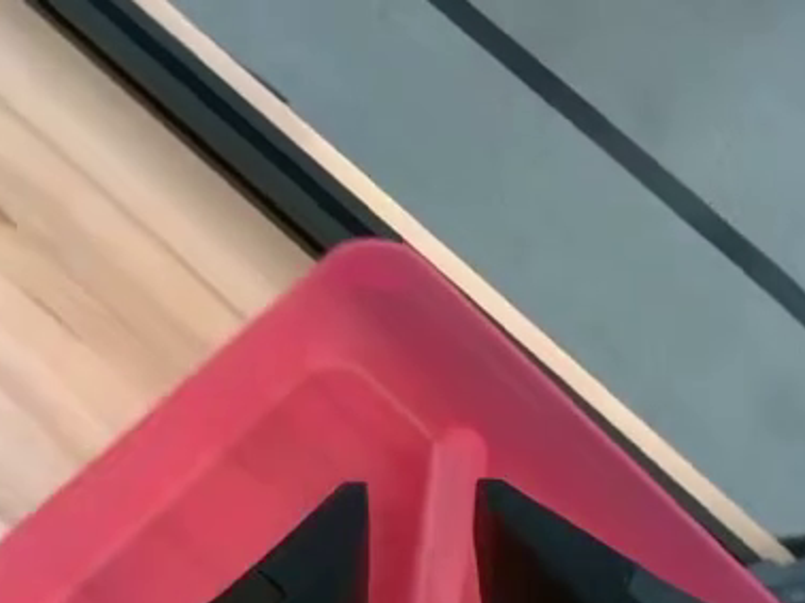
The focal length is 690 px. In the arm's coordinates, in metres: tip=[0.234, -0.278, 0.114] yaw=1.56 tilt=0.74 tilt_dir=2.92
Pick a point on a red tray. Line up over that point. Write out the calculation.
Red tray: pixel (371, 386)
Going straight down, the gripper lands at: (323, 575)
Error right in the image ≈ 0.015 m
Error up in the image ≈ 0.063 m
Image right, in the arm's axes = (cos(yaw), sin(yaw)) = (cos(1.56), sin(1.56)) = (0.011, 1.000)
Image up, in the arm's axes = (-sin(yaw), cos(yaw)) = (-1.000, 0.011)
Move = error right × image right + error up × image up = 0.015 × (0.011, 1.000) + 0.063 × (-1.000, 0.011) = (-0.063, 0.016) m
Target = tip + move = (0.234, -0.278) + (-0.063, 0.016) = (0.171, -0.262) m
Length of the move = √((-0.063)² + 0.016²) = 0.065 m
Already lined up (within 0.02 m)? 0.065 ≥ 0.02, so no
